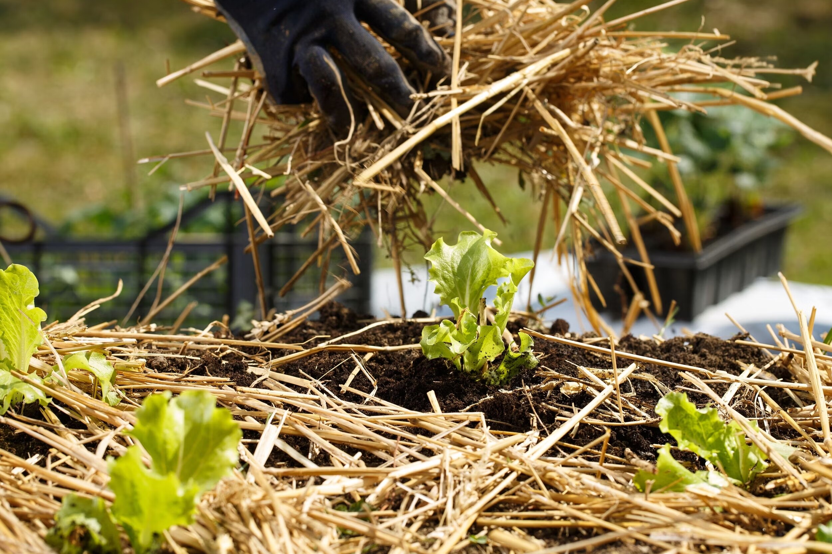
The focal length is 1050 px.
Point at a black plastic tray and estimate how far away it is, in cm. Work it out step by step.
Position in the image: (701, 267)
Opposite edges: (593, 296), (799, 212)
Size in the image = √((799 - 593)² + (296 - 212)²) = 222 px
Real size ≈ 34.2 cm
Distance = focal length · real size / size in the image = 1050 · 34.2 / 222 = 161.8 cm
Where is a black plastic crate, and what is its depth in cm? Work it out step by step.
Position in the image: (188, 258)
Opposite edges: (13, 261), (370, 266)
Size in the image = √((370 - 13)² + (266 - 261)²) = 357 px
Real size ≈ 52.1 cm
Distance = focal length · real size / size in the image = 1050 · 52.1 / 357 = 153.2 cm
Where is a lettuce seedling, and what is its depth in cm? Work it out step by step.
Position in the image: (703, 444)
Opposite edges: (666, 444), (788, 456)
Size in the image = √((788 - 666)² + (456 - 444)²) = 123 px
Real size ≈ 7.9 cm
Distance = focal length · real size / size in the image = 1050 · 7.9 / 123 = 67.4 cm
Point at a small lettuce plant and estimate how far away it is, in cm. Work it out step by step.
Position in the image: (470, 309)
Opposite edges: (465, 233), (488, 384)
Size in the image = √((488 - 465)² + (384 - 233)²) = 153 px
Real size ≈ 11.3 cm
Distance = focal length · real size / size in the image = 1050 · 11.3 / 153 = 77.5 cm
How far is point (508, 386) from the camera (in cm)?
76.7
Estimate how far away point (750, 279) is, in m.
1.74
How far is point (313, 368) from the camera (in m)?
0.80
